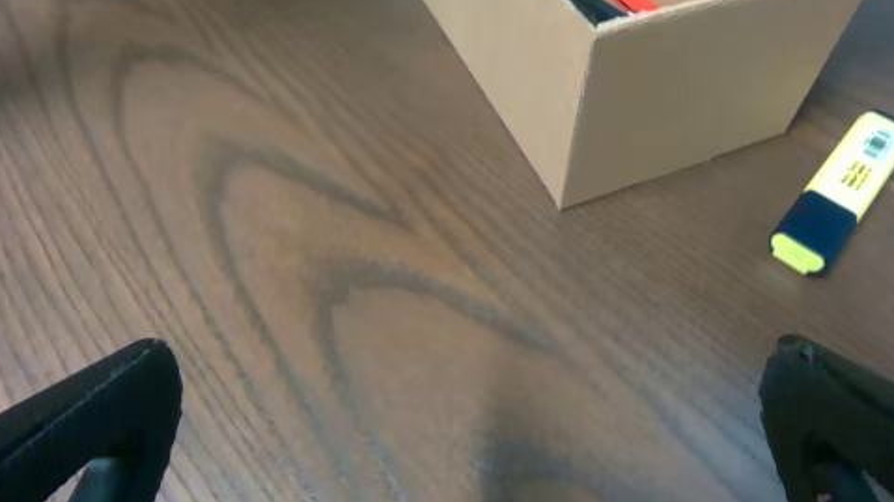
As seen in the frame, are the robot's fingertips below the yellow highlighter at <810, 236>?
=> yes
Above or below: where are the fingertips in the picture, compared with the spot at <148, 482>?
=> above
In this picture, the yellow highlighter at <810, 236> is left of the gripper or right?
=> right
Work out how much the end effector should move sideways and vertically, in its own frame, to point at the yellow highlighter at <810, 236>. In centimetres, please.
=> 14.5 centimeters to the right / 6.1 centimeters down
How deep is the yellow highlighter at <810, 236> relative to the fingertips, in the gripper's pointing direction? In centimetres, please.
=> 14.7 centimeters
